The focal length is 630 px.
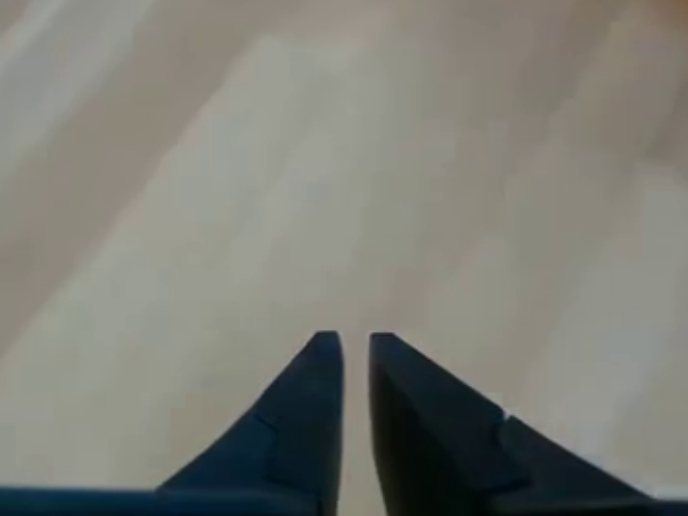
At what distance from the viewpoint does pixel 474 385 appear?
0.933 ft

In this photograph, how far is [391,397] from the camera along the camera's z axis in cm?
8.6

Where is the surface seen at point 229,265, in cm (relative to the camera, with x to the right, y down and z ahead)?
(-5.1, 0.3, 27.1)

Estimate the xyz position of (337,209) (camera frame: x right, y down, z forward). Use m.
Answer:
(-0.004, -0.022, 0.286)

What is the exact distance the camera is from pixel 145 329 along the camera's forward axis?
258 millimetres

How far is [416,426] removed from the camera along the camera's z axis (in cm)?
7.6

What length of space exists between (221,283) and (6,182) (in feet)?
0.34

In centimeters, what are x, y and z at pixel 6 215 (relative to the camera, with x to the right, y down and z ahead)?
(-14.5, -1.8, 25.4)

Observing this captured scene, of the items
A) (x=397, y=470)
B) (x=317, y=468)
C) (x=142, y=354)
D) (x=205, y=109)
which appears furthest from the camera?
(x=205, y=109)

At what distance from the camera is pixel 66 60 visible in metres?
0.27

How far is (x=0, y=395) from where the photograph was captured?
0.24m

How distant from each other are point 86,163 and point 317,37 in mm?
125

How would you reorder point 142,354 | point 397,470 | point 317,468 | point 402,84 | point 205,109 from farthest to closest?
point 402,84 > point 205,109 > point 142,354 > point 397,470 > point 317,468

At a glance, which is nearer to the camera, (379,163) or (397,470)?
(397,470)

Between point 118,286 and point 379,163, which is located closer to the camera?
point 118,286

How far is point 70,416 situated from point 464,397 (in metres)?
0.21

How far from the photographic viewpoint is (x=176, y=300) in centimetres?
26.3

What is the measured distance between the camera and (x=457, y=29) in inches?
12.50

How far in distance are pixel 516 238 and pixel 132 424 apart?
0.19 metres

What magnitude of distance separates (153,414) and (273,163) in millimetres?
122

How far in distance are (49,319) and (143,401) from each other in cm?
5.2

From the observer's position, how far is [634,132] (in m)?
0.33

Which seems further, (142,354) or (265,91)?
(265,91)
